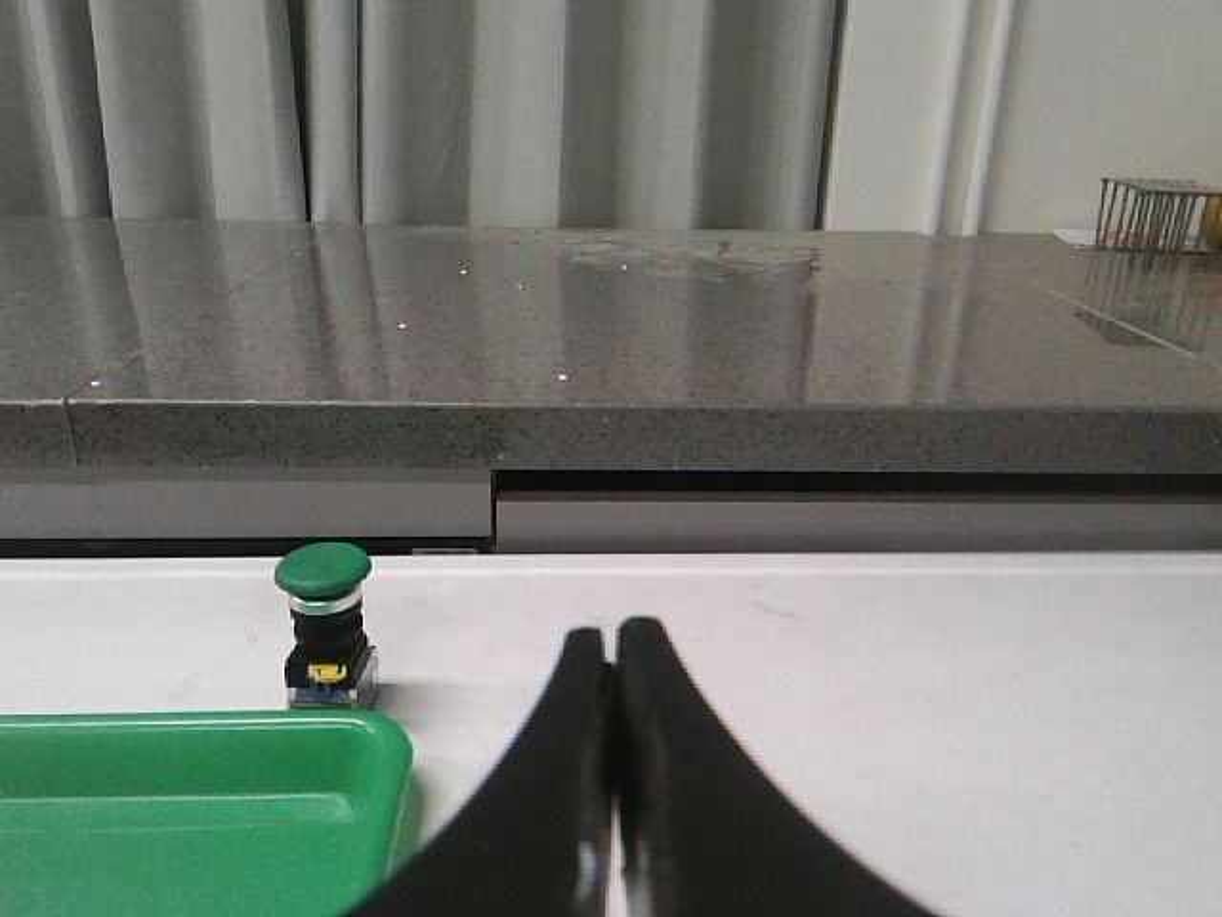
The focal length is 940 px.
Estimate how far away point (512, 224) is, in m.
1.162
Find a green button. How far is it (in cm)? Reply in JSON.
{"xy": [329, 568], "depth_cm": 39.2}
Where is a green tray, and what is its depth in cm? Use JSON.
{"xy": [142, 812], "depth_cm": 36.7}
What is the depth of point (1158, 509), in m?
0.577
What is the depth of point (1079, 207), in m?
1.089
